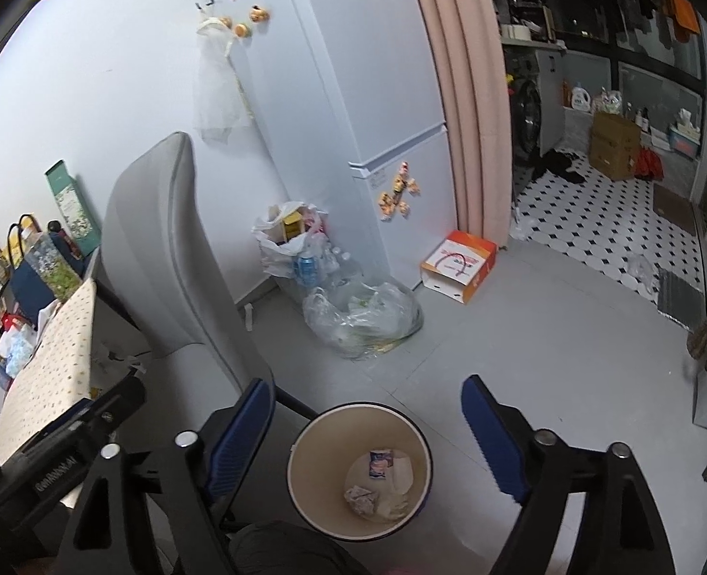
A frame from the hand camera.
Question: Give me the range from the camera to the spot at [299, 199]. (in cm) Tell me briefly.
Answer: Roughly 115.9 cm.

Question: the camera and the spot at [473, 83] less than 38 cm apart? Yes or no?
Answer: no

Question: The spot at [504, 285]: more than 82 cm from the lens or not? Yes or no?
Answer: yes

